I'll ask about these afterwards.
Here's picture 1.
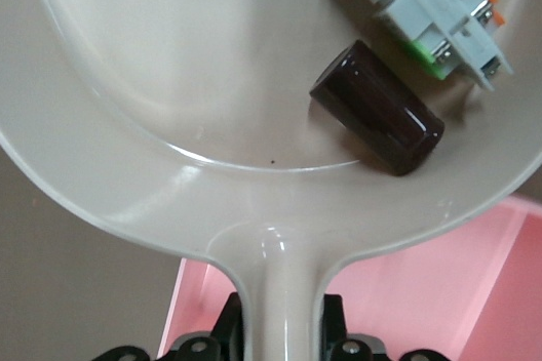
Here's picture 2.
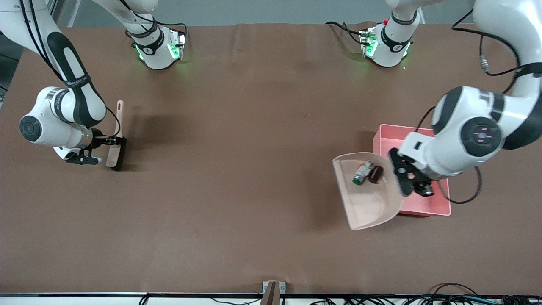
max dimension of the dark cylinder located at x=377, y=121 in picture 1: 5.7 centimeters
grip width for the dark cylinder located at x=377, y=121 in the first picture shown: 3.0 centimeters
